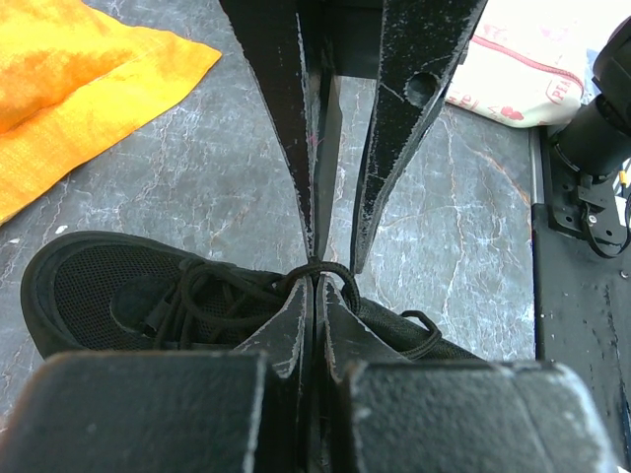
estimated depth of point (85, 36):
30.2 centimetres
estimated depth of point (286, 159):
12.5 centimetres
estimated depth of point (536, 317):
30.4 centimetres
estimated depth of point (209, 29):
40.3 centimetres
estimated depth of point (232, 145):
33.0 centimetres
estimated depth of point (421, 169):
36.0 centimetres
